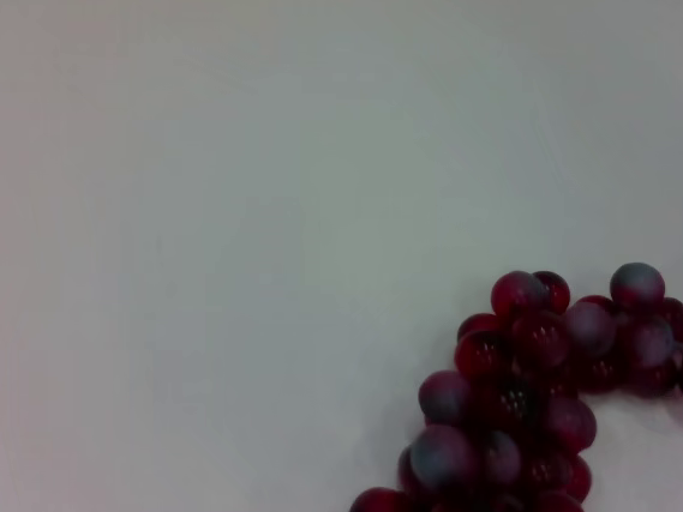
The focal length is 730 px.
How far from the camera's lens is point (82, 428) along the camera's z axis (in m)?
0.261

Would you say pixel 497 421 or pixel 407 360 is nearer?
pixel 497 421

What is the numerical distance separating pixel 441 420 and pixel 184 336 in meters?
0.108

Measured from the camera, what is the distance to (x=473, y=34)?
392 millimetres

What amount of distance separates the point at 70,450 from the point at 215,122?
16.9 centimetres

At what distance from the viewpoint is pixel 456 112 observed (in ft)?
1.172

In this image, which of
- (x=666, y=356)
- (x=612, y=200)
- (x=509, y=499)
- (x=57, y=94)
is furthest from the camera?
(x=57, y=94)

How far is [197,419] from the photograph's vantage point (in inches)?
10.34

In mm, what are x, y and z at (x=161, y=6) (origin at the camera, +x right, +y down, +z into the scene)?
(-98, -137, 401)

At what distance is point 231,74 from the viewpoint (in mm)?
374

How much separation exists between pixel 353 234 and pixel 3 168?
16.6cm

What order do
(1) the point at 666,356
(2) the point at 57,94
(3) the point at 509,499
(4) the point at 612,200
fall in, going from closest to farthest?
(3) the point at 509,499 → (1) the point at 666,356 → (4) the point at 612,200 → (2) the point at 57,94

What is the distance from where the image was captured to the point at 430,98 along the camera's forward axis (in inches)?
14.28

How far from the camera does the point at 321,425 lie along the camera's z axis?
0.855 ft

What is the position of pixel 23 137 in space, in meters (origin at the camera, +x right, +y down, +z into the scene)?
(-0.152, -0.057, 0.350)

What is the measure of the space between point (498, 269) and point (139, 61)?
21.4 cm

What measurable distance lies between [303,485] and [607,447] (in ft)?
0.347

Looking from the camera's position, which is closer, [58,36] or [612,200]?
[612,200]

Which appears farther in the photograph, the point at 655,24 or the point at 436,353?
the point at 655,24

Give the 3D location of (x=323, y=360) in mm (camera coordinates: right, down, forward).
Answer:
(-7, 40, 276)

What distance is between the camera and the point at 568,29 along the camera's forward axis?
1.294 feet

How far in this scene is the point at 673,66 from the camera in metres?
0.375

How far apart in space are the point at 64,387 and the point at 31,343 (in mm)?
25
